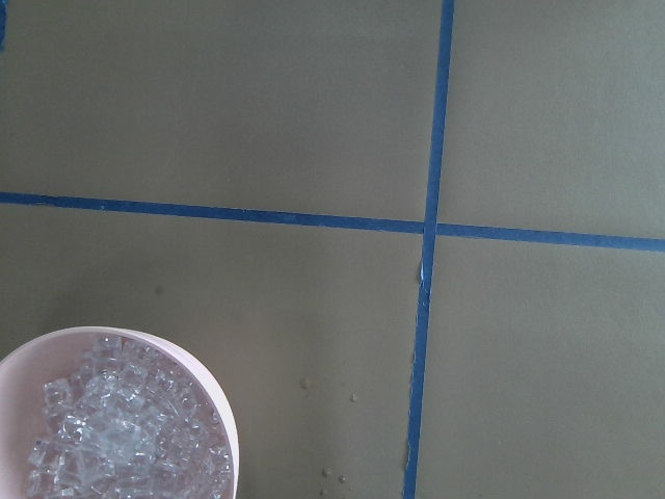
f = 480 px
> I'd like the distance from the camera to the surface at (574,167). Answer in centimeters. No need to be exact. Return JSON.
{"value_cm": 40}
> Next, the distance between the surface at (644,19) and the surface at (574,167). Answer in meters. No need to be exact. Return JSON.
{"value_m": 0.14}
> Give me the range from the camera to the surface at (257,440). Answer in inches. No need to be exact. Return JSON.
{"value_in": 16}
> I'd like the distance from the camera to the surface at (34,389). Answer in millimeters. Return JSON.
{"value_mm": 381}
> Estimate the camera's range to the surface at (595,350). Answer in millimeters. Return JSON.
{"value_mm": 401}
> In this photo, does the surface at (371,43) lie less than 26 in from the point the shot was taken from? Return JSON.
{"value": true}
